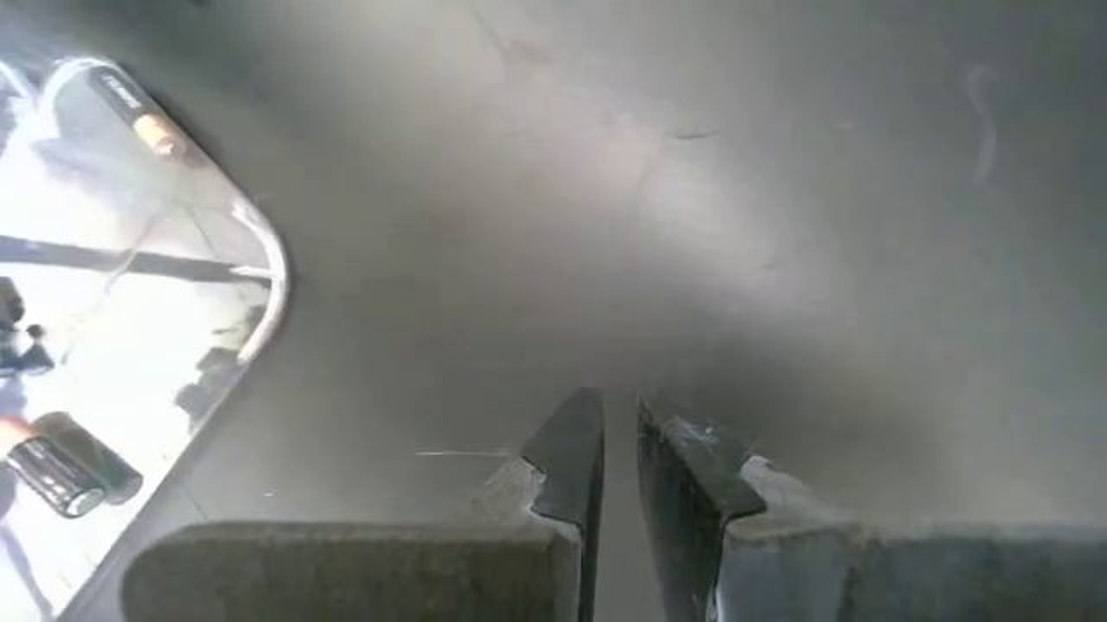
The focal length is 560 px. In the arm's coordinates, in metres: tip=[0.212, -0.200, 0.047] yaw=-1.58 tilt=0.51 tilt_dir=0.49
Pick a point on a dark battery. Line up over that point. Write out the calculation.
Dark battery: at (116, 476)
Going straight down, the gripper lands at: (641, 394)
Error right in the image ≈ -0.195 m
Error up in the image ≈ -0.035 m
Image right, in the arm's axes = (cos(yaw), sin(yaw)) = (cos(-1.58), sin(-1.58)) = (-0.009, -1.000)
Image up, in the arm's axes = (-sin(yaw), cos(yaw)) = (1.000, -0.009)
Move = error right * image right + error up * image up = -0.195 * (-0.009, -1.000) + (-0.035) * (1.000, -0.009) = (-0.033, 0.195) m
Goal = tip + move = (0.212, -0.200) + (-0.033, 0.195) = (0.179, -0.005) m
Length of the move = sqrt((-0.033)^2 + 0.195^2) = 0.198 m
Lined up to begin with (within 0.02 m)? 0.198 >= 0.02, so no
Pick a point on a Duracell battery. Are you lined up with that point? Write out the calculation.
Duracell battery: at (47, 469)
Going straight down, the gripper lands at: (641, 394)
Error right in the image ≈ -0.229 m
Error up in the image ≈ -0.034 m
Image right, in the arm's axes = (cos(yaw), sin(yaw)) = (cos(-1.58), sin(-1.58)) = (-0.009, -1.000)
Image up, in the arm's axes = (-sin(yaw), cos(yaw)) = (1.000, -0.009)
Move = error right * image right + error up * image up = -0.229 * (-0.009, -1.000) + (-0.034) * (1.000, -0.009) = (-0.032, 0.229) m
Goal = tip + move = (0.212, -0.200) + (-0.032, 0.229) = (0.180, 0.029) m
Length of the move = sqrt((-0.032)^2 + 0.229^2) = 0.231 m
Lined up (within 0.02 m)? 0.231 >= 0.02, so no
